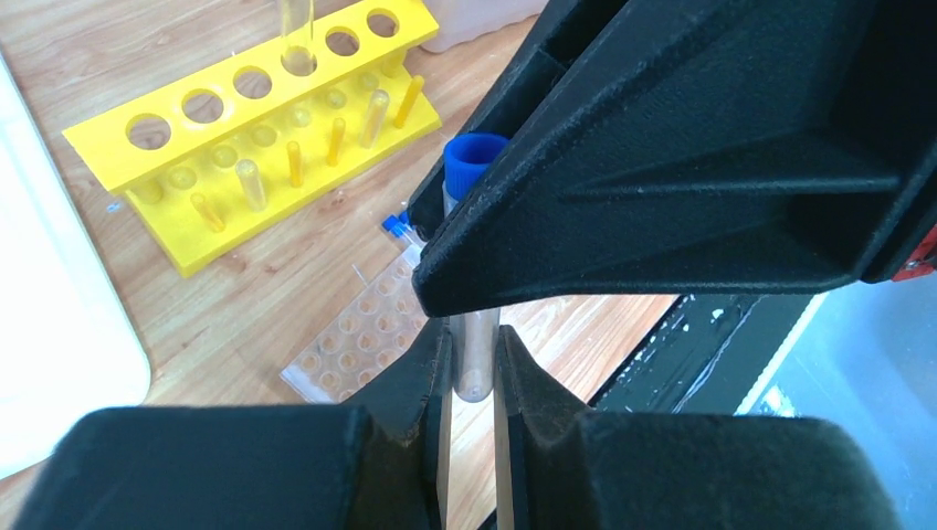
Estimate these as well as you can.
Suppose the glossy yellow rack at column 219, row 176 gets bumped leftward in the photo. Does that move it toward the centre? no
Would the centre of the photo get closer to the glossy yellow rack at column 219, row 176 if the glossy yellow rack at column 219, row 176 were nudged slightly rightward? yes
